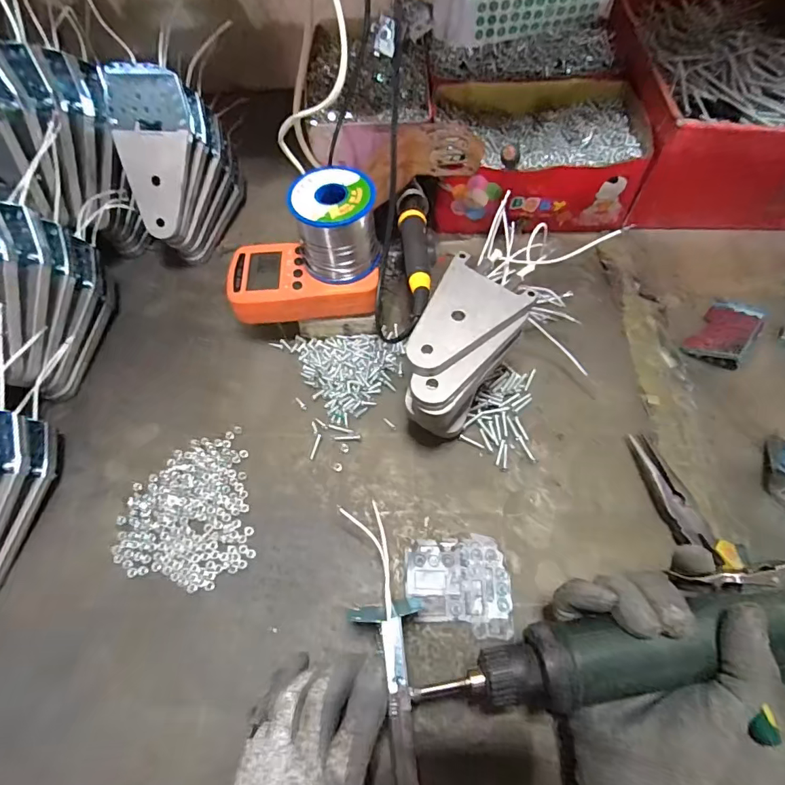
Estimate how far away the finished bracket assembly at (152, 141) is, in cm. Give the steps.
Opposite edges: (124, 62), (169, 240)
Real size ≈ 16.9 cm
Size in the image = sqrt((169 - 124)^2 + (240 - 62)^2) = 184 px
Focal length ≈ 460 px
Depth = focal length * real size / size in the image = 460 * 16.9 / 184 = 42.2 cm
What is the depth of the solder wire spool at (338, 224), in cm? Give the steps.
Opposite edges: (333, 165), (333, 284)
Real size ≈ 9.7 cm
Size in the image = 284 - 165 = 119 px
Depth = focal length * real size / size in the image = 460 * 9.7 / 119 = 37.5 cm
